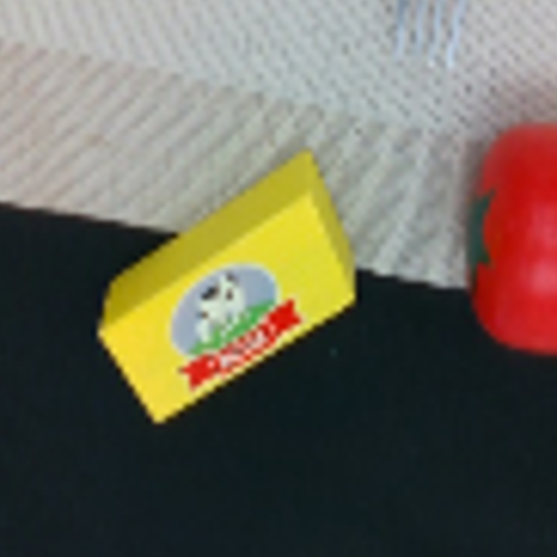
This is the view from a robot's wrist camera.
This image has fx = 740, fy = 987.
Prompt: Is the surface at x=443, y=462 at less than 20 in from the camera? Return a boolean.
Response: true

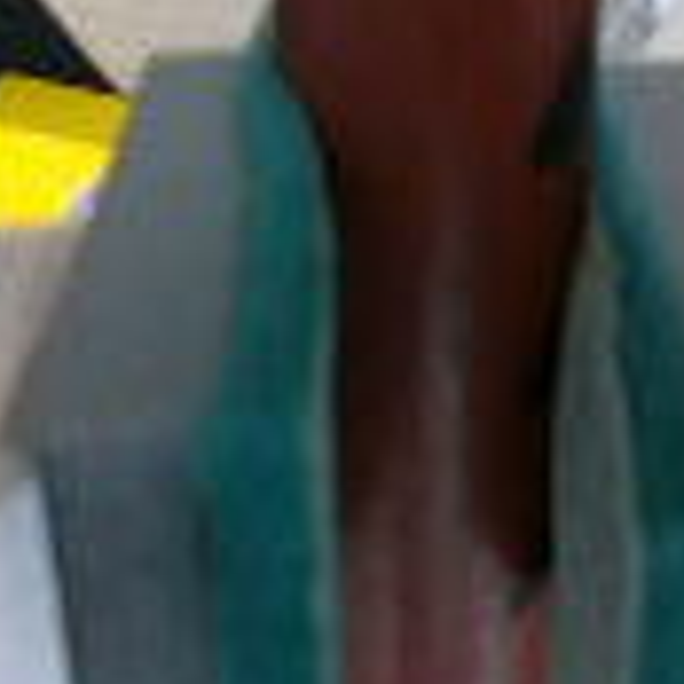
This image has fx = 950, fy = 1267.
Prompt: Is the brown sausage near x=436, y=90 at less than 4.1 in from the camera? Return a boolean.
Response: true

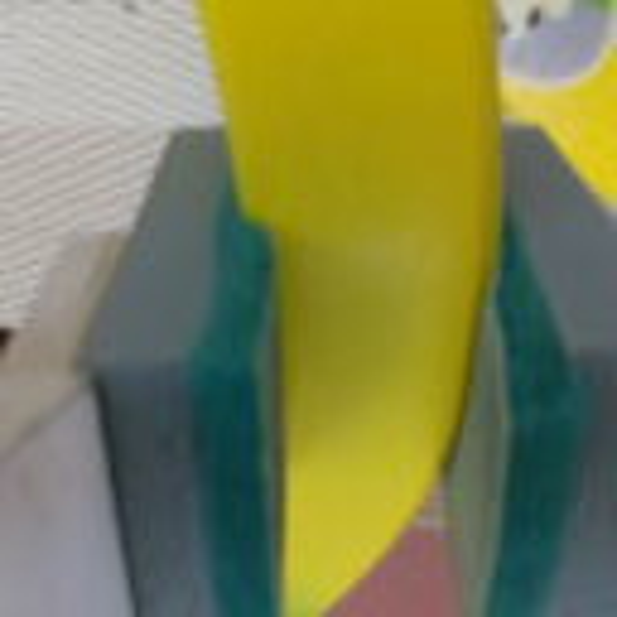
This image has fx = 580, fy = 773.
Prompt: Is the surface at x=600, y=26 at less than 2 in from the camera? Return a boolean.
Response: false

